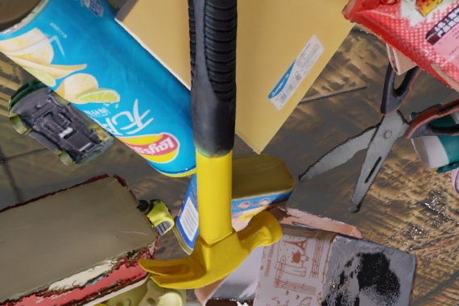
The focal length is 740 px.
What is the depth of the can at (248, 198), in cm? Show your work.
Edges: (174, 231), (293, 177)
Real size ≈ 12.6 cm
Size in the image = √((293 - 174)² + (231 - 177)²) = 131 px
Distance from the camera = focal length × real size / size in the image = 740 × 12.6 / 131 = 71.2 cm
